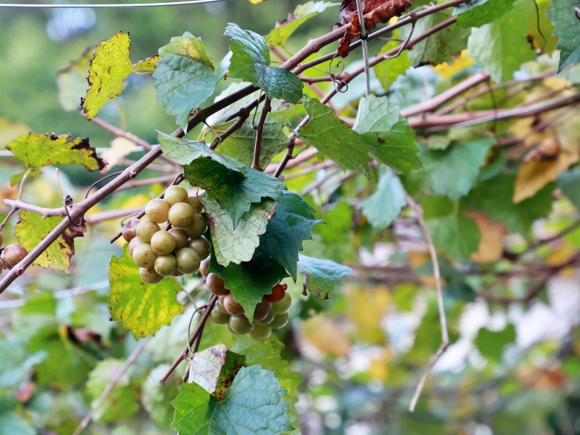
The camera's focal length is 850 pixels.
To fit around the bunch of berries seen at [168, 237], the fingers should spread 6.8 cm.
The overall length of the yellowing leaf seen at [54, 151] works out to 7.5 cm.
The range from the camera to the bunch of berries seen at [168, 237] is 57.4 cm.
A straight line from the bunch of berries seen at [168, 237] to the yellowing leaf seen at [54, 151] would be 15.1 cm long.
